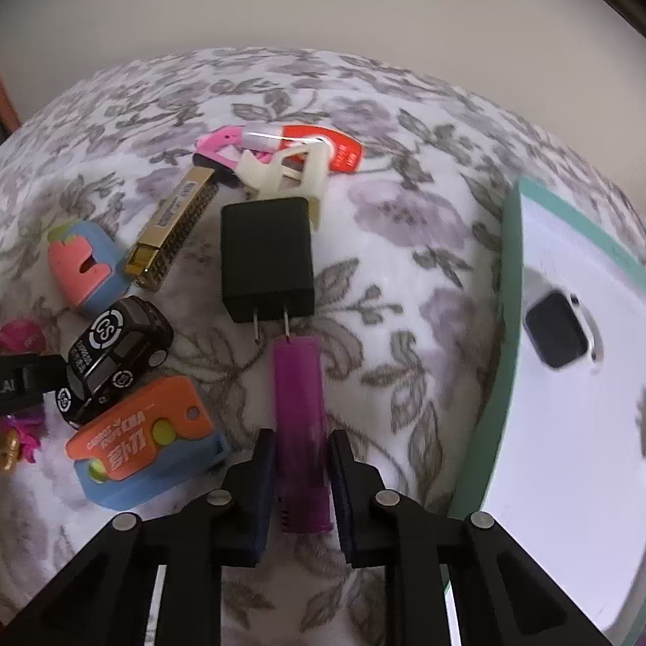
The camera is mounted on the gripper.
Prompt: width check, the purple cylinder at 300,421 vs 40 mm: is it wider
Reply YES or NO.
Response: NO

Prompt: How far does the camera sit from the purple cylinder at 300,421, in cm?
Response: 12.1 cm

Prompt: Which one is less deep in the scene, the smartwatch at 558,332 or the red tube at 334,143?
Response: the smartwatch

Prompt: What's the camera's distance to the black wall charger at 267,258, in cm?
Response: 12.5 cm

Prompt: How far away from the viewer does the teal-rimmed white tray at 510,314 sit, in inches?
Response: 4.8 in

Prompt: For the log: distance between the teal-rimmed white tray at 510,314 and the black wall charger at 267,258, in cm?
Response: 11.3 cm

